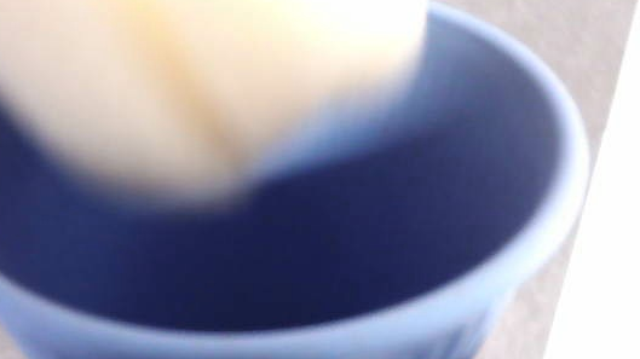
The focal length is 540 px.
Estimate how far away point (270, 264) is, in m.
0.140
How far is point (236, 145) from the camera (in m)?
0.114
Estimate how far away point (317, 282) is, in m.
0.139
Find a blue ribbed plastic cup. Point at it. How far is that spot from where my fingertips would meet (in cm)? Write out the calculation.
Where the fingertips would meet: at (262, 338), depth ≈ 13.4 cm
Blue ribbed plastic cup: at (289, 334), depth ≈ 5.5 cm
Forward = object depth - fingertip depth = 5.5 - 13.4 = -7.9 cm
Right of the fingertips ≈ 0.3 cm
Down from the fingertips ≈ -1.6 cm
Distance = √(forward² + right² + down²) = √((-7.9)² + 0.3² + (-1.6)²) = 8.1 cm
